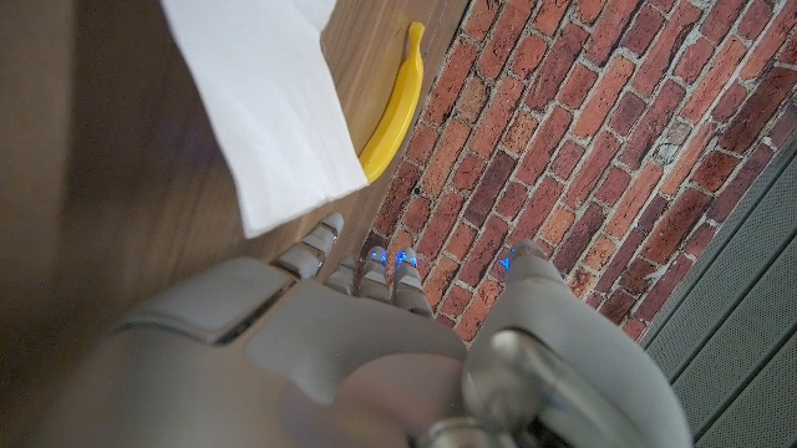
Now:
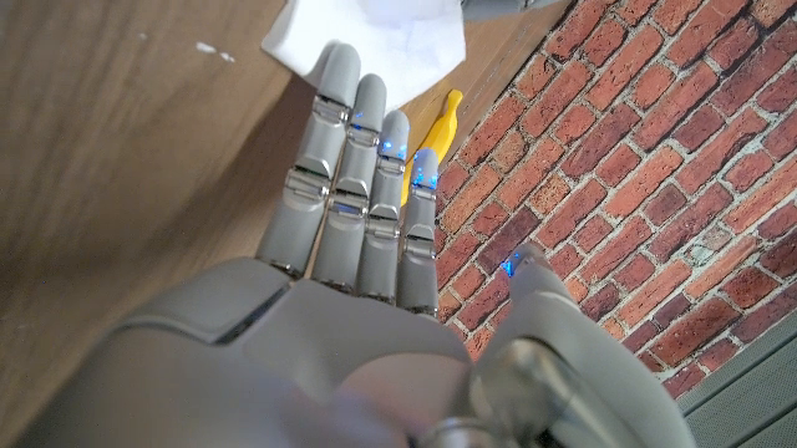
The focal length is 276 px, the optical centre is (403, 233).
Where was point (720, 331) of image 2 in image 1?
[698, 218]
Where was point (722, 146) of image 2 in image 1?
[667, 43]
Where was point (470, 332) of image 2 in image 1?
[474, 289]
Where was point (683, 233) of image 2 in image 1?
[647, 136]
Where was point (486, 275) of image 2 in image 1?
[476, 229]
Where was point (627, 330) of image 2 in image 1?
[617, 243]
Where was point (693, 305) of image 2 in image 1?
[669, 202]
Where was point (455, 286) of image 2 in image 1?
[449, 249]
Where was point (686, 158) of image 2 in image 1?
[637, 63]
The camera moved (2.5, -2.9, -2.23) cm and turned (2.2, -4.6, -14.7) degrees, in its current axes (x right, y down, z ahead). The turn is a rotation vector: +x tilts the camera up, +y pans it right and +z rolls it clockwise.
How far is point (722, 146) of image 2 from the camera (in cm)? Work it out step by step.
Match in image 1: (667, 43)
Lens distortion: small, but non-square pixels can throw off triangulation
Depth ≈ 61.3 cm
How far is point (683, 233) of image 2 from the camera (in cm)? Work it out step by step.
Match in image 1: (647, 136)
Lens distortion: small
Corrected for the turn = (647, 136) rotated by (-2.2, 4.6, 14.7) degrees = (704, 213)
Parallax in x = 704 - 683 = 21 px
Pixels from centre = 704 - 403 = 301 px
Depth = (focal length * move right - pixels from centre * move ahead) / parallax = (276 * 2.5 - 301 * (-2.23)) / 21 = (690 - (-671.23)) / 21 = 1361.23 / 21 = 64.8 cm
